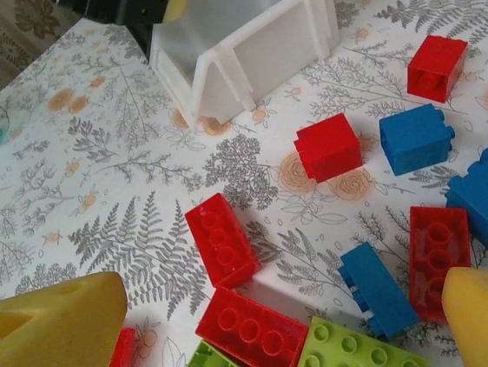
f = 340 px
1. how long is the red brick at pixel column 221, row 236 actually, not in the image
[centimeters] A rough figure will do.
7 centimetres
2. Please compute the straight-line distance between the green plate at pixel column 365, row 354 and the blue brick at pixel column 378, row 289. [centimeters] A rough figure will do.
3 centimetres
3. Which is further into the scene, the red brick at pixel column 221, row 236 or the green plate?
The red brick
4. How wide is the red brick at pixel column 221, row 236 from the gripper's point of view in centimeters? A rough figure will do.
4 centimetres
5. Please check if the blue brick at pixel column 378, row 289's width goes beyond 6 centimetres. Answer yes or no.
No
